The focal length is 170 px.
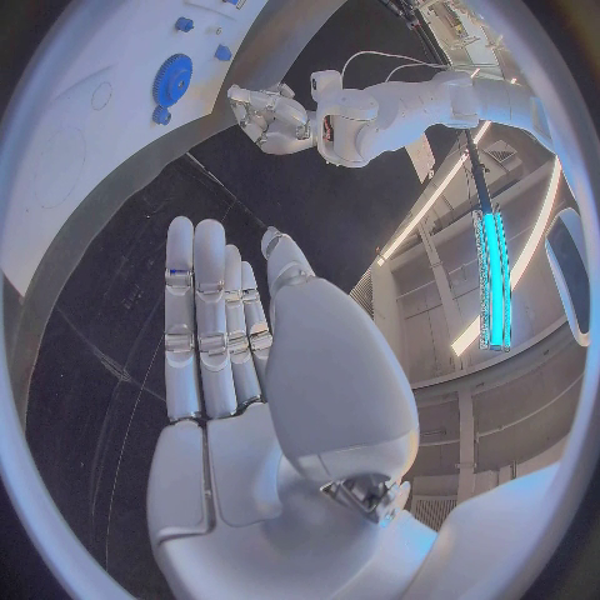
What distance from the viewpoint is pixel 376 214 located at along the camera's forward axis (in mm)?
996

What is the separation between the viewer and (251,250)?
87.9cm

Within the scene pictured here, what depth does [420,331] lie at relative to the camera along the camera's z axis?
2.262 metres

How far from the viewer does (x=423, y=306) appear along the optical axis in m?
2.344

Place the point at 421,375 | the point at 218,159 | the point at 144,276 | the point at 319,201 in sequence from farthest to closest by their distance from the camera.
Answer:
the point at 421,375 → the point at 319,201 → the point at 218,159 → the point at 144,276

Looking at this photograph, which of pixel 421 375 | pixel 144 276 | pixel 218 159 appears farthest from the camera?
pixel 421 375

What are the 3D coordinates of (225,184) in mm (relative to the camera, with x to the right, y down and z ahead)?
(-377, -502, 792)

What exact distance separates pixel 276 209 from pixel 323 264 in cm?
42.5

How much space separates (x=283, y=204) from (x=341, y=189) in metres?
0.357

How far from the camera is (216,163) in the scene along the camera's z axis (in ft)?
2.383

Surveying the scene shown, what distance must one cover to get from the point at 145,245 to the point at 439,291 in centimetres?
286.8

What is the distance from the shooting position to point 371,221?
1.018 meters

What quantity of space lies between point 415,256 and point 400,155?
2.467m

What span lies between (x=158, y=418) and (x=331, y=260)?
3.835 feet

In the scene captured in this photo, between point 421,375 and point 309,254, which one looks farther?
point 421,375

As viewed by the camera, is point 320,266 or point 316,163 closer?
point 316,163

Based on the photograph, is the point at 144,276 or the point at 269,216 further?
the point at 269,216

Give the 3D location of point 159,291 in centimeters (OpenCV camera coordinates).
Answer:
(-56.1, -2.5, 56.5)

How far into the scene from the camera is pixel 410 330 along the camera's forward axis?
241.1 centimetres

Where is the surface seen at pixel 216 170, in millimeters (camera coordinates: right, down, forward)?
(-417, -552, 746)

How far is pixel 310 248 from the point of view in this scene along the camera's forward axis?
105.0 cm

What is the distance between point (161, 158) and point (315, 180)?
0.823 m

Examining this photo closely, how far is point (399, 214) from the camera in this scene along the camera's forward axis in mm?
1006
